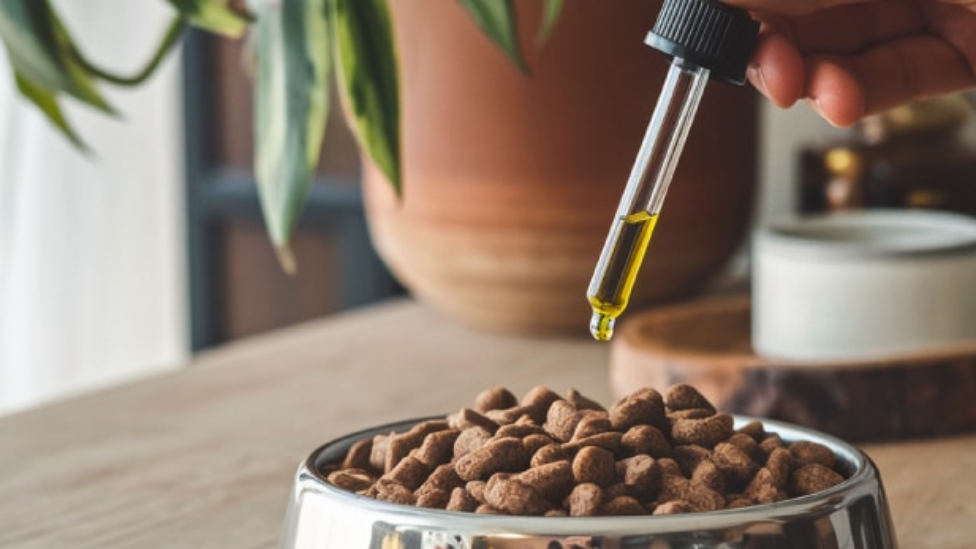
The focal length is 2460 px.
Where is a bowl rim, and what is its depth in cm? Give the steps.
Location: (605, 522)
Edge pixels: (301, 480), (875, 484)
Apparent size = √((875 − 301)² + (484 − 480)²) = 574 px
True size ≈ 16.1 cm
Depth = focal length × true size ÷ apparent size = 2460 × 16.1 ÷ 574 = 69.0 cm
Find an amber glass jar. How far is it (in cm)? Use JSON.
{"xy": [937, 174], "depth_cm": 118.1}
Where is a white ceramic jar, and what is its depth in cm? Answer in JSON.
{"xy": [870, 285], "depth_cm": 99.2}
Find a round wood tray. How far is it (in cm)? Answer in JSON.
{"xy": [877, 383], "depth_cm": 95.1}
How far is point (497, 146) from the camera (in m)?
1.09
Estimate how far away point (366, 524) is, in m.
0.70
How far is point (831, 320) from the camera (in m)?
1.00
